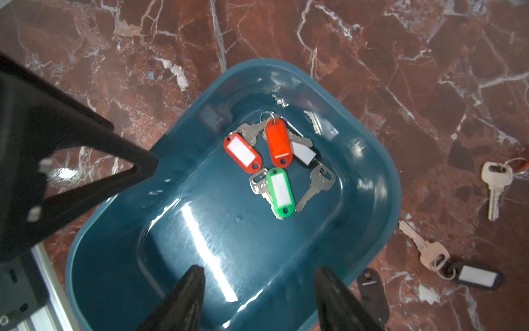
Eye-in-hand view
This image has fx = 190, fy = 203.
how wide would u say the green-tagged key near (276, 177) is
Around 2.2 centimeters, I'd say.

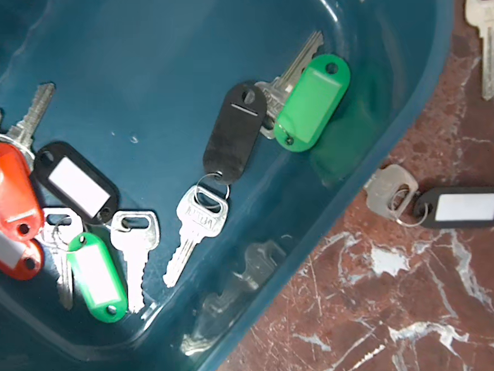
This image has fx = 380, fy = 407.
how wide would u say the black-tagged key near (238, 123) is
Around 2.2 centimeters, I'd say.

